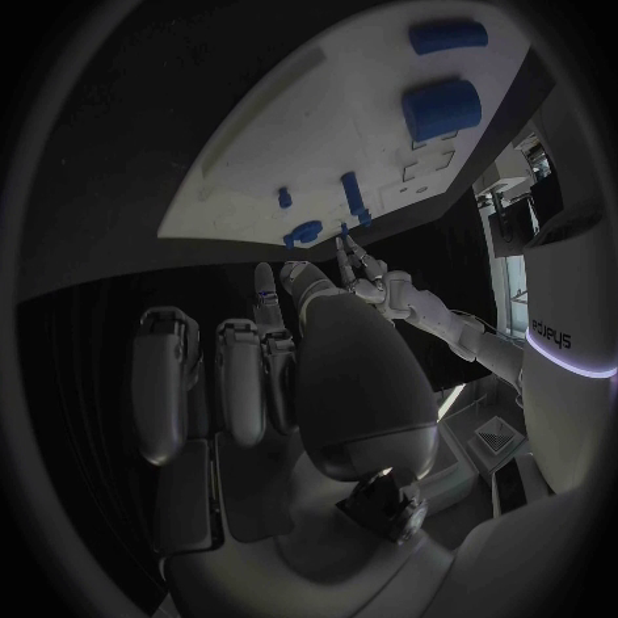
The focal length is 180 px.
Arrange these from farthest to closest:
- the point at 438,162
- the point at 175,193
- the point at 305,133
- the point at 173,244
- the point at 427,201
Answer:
the point at 427,201, the point at 173,244, the point at 438,162, the point at 175,193, the point at 305,133

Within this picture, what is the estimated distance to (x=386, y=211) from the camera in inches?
14.14

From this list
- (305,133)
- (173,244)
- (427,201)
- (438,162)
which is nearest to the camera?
(305,133)

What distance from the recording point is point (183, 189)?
0.119m

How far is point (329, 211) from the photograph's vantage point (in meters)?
0.293

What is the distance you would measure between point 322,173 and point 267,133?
0.077m

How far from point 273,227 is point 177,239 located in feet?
0.494

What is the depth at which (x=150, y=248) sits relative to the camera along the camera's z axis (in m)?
0.173

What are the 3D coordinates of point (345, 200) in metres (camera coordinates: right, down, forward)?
(0.059, -0.139, 0.259)

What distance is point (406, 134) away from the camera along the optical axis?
132 millimetres

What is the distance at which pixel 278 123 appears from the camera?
0.086 metres

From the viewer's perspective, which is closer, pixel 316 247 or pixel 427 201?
pixel 427 201

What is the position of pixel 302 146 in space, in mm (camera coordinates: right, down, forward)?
(-4, -99, 112)

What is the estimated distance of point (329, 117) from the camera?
92 millimetres

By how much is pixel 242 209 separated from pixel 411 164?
20.3 centimetres

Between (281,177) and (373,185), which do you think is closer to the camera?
(281,177)

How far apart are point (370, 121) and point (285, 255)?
0.382 metres

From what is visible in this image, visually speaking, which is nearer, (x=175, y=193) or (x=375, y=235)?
(x=175, y=193)

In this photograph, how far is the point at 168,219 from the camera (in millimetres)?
143

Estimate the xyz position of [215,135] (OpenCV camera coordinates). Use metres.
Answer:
(-0.065, -0.098, 0.092)

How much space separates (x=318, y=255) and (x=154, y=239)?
1.660 ft

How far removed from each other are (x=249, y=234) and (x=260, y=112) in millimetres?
204

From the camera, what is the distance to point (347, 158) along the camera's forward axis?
140 millimetres
